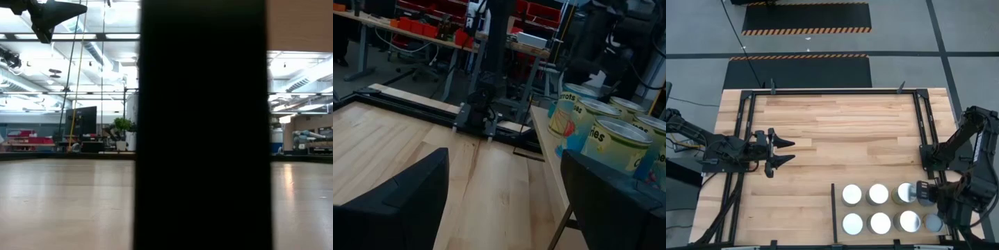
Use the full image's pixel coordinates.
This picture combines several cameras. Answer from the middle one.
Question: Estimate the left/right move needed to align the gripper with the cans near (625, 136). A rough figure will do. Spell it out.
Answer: Right six inches.

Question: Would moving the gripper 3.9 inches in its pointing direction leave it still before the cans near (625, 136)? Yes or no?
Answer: Yes.

